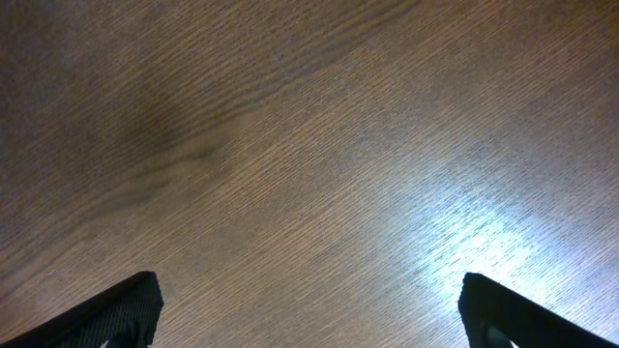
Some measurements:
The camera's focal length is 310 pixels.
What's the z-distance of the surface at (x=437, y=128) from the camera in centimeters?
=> 21.2cm
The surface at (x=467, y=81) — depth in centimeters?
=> 21.1cm
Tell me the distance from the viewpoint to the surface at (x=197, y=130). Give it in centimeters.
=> 20.3cm
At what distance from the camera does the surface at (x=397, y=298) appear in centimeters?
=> 22.0cm
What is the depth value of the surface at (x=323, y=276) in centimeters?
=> 21.5cm
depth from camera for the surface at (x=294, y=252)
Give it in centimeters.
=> 21.3cm
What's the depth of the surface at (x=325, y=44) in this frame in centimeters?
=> 20.4cm
